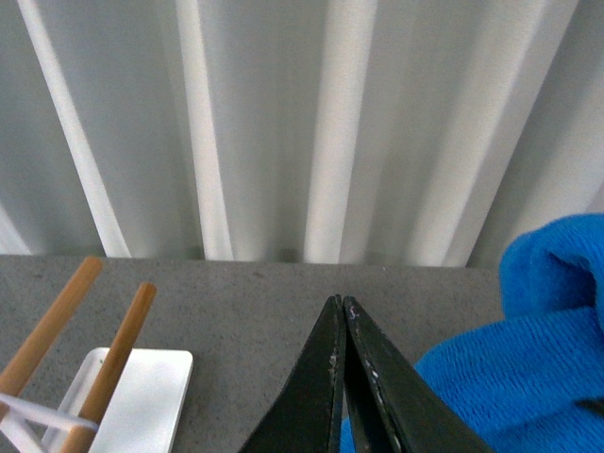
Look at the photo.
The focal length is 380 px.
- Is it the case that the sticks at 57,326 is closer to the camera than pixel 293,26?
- yes
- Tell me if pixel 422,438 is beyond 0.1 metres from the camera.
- no
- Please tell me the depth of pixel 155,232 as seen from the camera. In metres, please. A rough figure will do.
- 0.52 metres.
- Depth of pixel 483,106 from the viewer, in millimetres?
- Roughly 406 millimetres from the viewpoint.
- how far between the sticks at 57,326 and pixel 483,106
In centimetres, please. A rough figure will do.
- Straight line: 44 centimetres.
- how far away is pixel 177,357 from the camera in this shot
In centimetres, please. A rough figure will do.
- About 39 centimetres.
